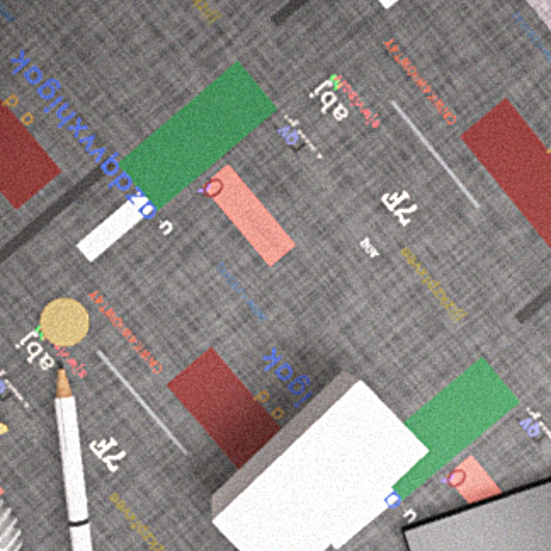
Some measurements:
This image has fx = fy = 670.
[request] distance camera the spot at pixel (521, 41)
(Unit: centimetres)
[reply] Around 29.3 centimetres
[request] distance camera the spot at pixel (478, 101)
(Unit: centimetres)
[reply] Around 29.0 centimetres
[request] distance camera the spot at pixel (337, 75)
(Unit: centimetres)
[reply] Around 28.4 centimetres
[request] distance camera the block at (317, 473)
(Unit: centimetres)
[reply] Around 24.9 centimetres
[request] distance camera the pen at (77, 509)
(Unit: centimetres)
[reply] Around 26.1 centimetres
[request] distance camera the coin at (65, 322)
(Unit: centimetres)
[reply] Around 26.8 centimetres
